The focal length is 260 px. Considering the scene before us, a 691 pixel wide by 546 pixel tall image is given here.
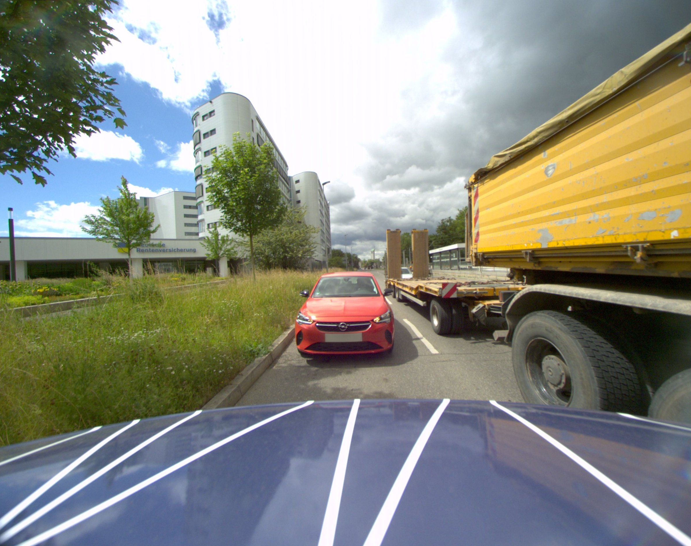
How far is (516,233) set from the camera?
8.12ft

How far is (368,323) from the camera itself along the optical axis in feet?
13.7

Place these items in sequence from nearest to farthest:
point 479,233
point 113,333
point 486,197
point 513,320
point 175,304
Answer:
point 513,320
point 486,197
point 479,233
point 113,333
point 175,304

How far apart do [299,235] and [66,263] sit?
38713 mm

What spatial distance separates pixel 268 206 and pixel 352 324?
8436mm

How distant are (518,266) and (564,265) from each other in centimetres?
60

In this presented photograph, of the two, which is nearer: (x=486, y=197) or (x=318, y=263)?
(x=486, y=197)

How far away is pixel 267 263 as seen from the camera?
20.9 m

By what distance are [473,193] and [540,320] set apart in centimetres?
170

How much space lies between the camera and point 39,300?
1129 centimetres

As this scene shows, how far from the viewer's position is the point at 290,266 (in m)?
22.5

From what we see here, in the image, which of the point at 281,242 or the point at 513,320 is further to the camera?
the point at 281,242

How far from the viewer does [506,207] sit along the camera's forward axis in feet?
8.60

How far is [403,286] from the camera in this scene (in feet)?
30.8

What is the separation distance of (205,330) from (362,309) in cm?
341

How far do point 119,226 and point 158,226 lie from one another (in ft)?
6.10

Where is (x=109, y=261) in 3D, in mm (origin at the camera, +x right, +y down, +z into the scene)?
(-33299, -1584, 39089)

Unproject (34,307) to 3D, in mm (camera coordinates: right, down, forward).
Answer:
(-12086, 1337, 10969)

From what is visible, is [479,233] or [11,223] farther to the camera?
[11,223]

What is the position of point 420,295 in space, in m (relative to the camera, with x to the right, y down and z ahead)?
(1.93, 0.56, 6.65)

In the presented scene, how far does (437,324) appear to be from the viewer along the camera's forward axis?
5879 millimetres

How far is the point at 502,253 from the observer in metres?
2.74

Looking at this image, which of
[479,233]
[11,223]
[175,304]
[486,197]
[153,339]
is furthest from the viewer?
[11,223]
